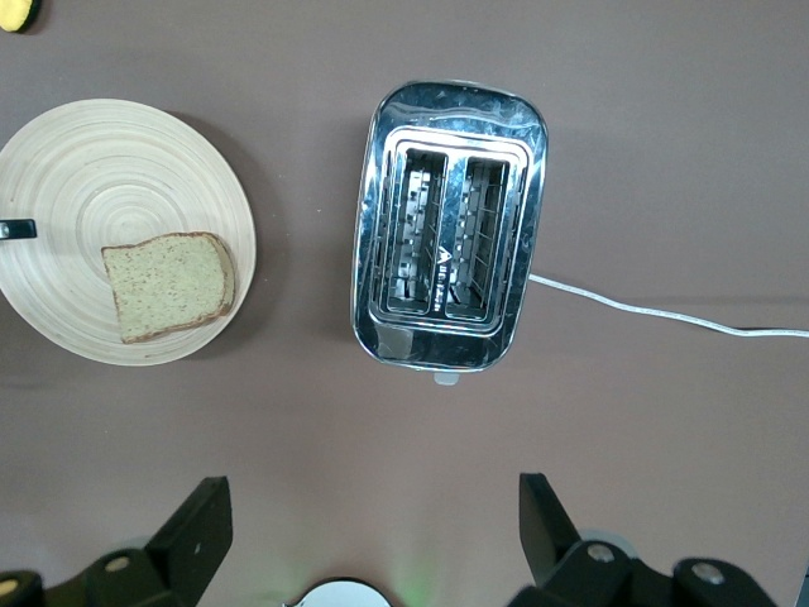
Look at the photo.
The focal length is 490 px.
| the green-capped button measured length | Can't see any green-capped button |
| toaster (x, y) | x=450, y=228 |
